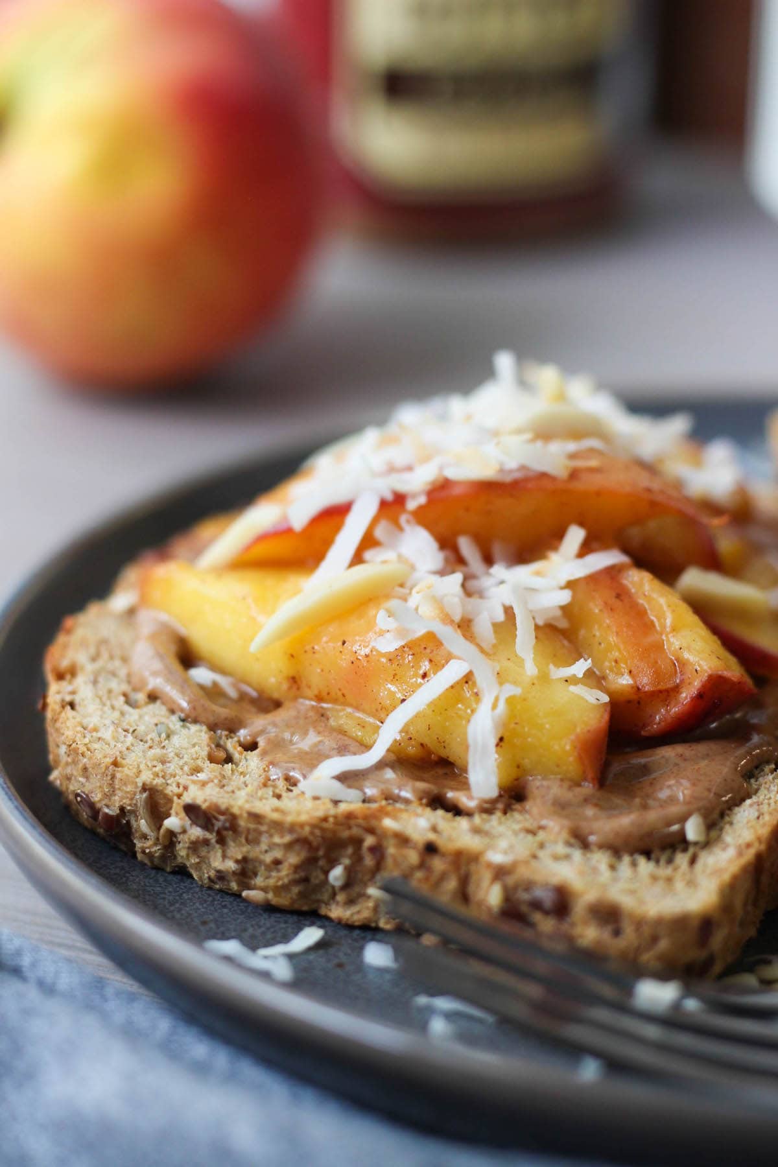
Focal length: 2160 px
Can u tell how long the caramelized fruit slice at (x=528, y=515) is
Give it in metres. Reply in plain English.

I make the caramelized fruit slice at (x=528, y=515) about 0.064 meters.

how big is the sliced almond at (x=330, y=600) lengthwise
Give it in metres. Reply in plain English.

Somewhere around 0.023 meters.

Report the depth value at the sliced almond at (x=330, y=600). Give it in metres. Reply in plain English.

The camera is 0.287 meters from the sliced almond at (x=330, y=600).

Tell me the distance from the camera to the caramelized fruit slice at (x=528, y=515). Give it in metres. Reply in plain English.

I'd estimate 0.298 meters.

